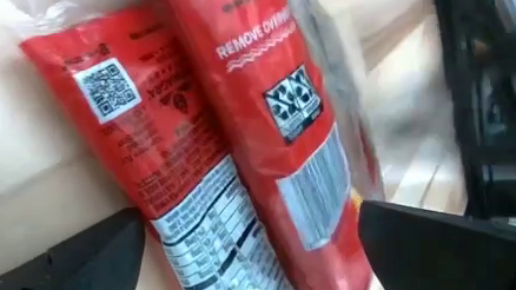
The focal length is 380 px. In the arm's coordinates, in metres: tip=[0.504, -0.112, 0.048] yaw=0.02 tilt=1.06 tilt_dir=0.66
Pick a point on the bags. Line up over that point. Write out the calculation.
Bags: pixel (236, 139)
Spot straight below the gripper: (250, 220)
Error right in the picture ~ -0.014 m
Error up in the picture ~ 0.021 m
Picture right, in the arm's axes = (cos(yaw), sin(yaw)) = (cos(0.02), sin(0.02)) = (1.000, 0.020)
Picture up, in the arm's axes = (-sin(yaw), cos(yaw)) = (-0.020, 1.000)
Move = error right * picture right + error up * picture up = -0.014 * (1.000, 0.020) + 0.021 * (-0.020, 1.000) = (-0.014, 0.021) m
Target = tip + move = (0.504, -0.112) + (-0.014, 0.021) = (0.490, -0.091) m
Length of the move = sqrt((-0.014)**2 + 0.021**2) = 0.025 m
Lined up to begin with (within 0.02 m)? 0.025 >= 0.02, so no
